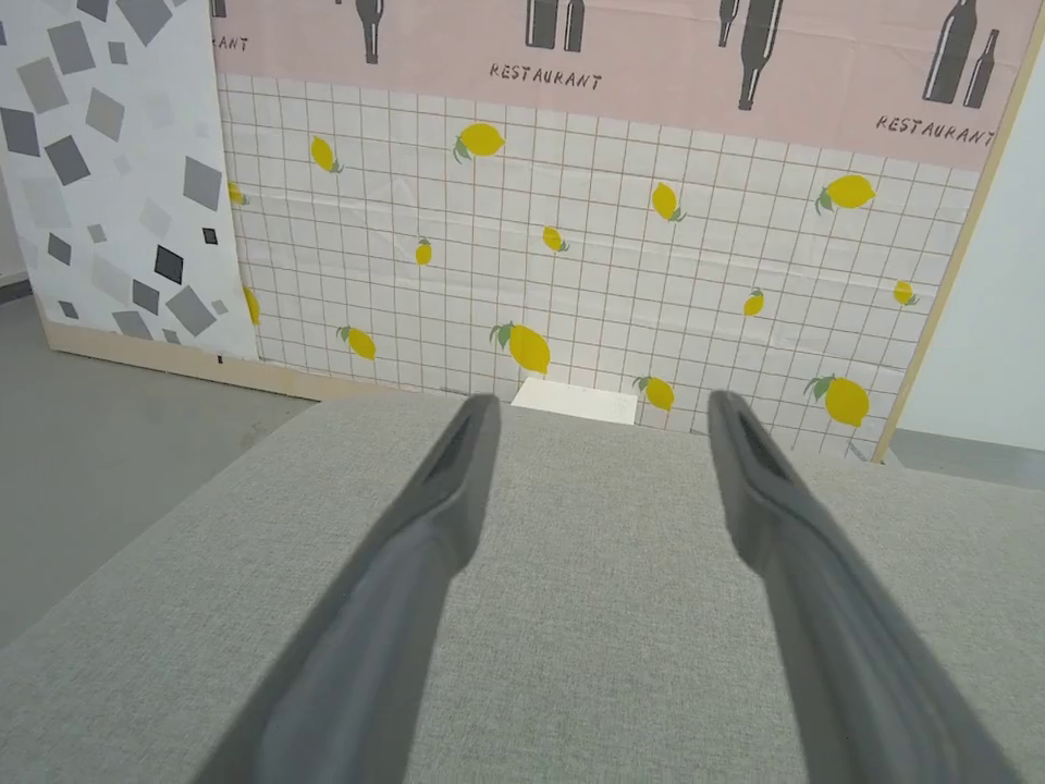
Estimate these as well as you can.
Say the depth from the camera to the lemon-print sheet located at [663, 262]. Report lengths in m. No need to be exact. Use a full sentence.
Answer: Relative to the camera, the lemon-print sheet located at [663, 262] sits at a depth of 0.91 m.
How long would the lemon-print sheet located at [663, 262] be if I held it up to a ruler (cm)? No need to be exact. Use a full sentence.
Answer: The longest measurement of the lemon-print sheet located at [663, 262] is around 126 cm.
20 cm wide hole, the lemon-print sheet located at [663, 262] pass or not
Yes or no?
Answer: No
